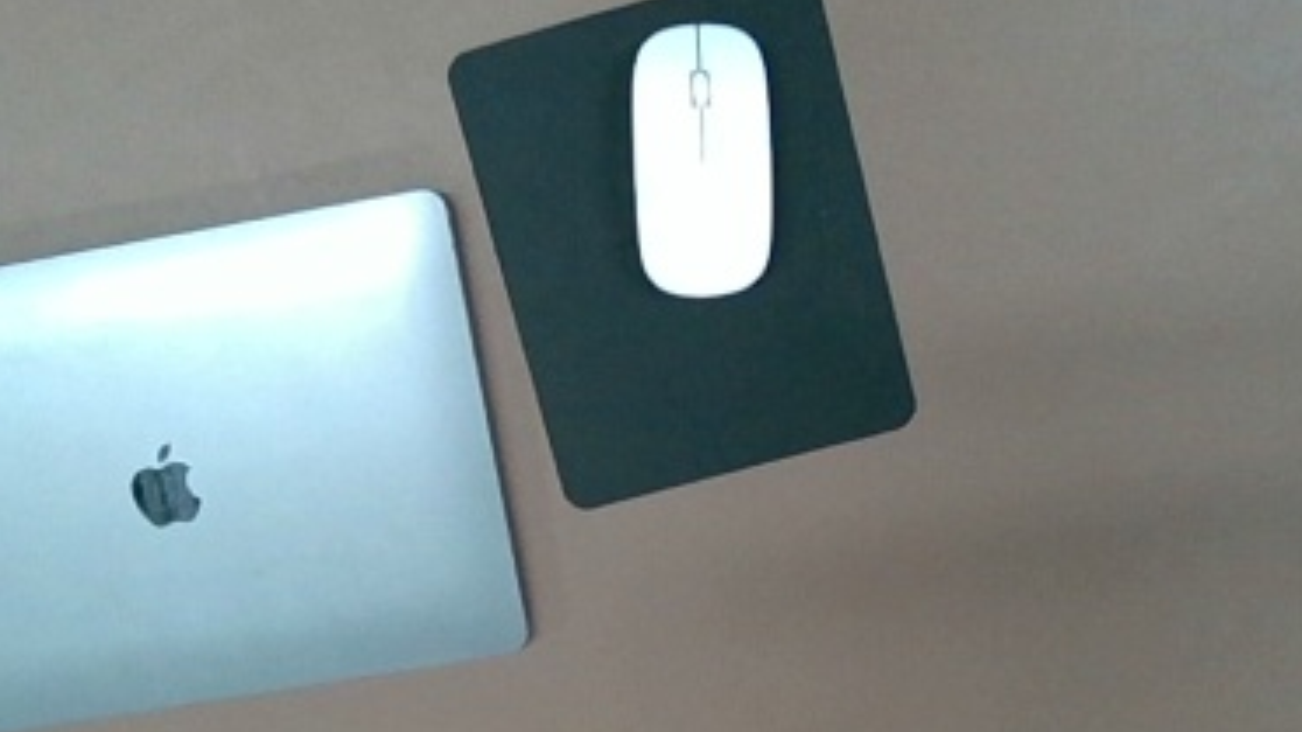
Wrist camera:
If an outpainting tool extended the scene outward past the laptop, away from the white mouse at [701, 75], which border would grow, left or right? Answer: left
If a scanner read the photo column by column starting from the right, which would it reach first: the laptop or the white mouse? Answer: the white mouse
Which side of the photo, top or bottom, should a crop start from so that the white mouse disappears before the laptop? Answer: top
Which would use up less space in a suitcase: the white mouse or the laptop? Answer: the white mouse
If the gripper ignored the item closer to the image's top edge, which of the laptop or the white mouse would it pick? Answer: the laptop
